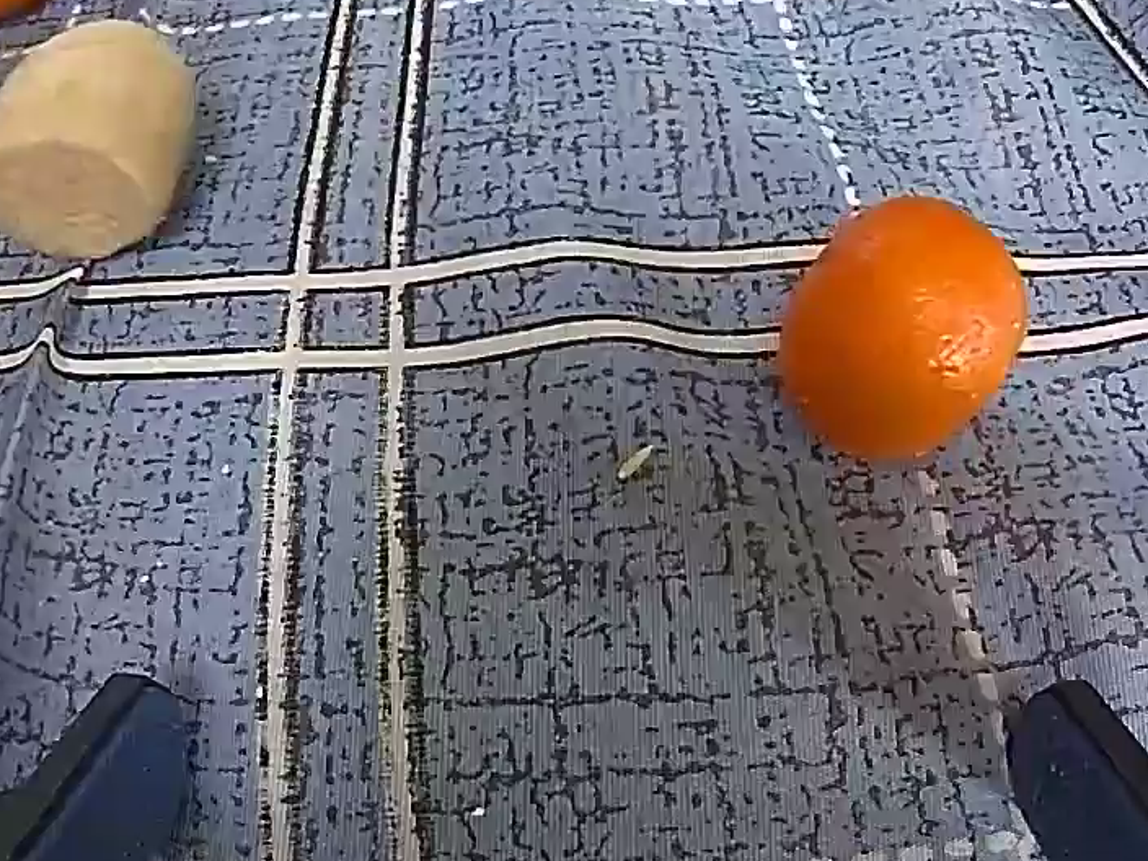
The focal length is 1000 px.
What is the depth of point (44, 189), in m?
0.14
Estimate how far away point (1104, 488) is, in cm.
12.3
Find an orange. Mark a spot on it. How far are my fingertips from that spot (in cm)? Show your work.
Where the fingertips would meet: at (606, 671), depth ≈ 12.9 cm
Orange: at (907, 320), depth ≈ 11.0 cm
Forward = object depth - fingertip depth = 11.0 - 12.9 = -1.9 cm
Right of the fingertips ≈ 3.4 cm
Down from the fingertips ≈ -4.5 cm
Straight-line distance = √(forward² + right² + down²) = √((-1.9)² + 3.4² + (-4.5)²) = 6.0 cm
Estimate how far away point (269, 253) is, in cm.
15.2
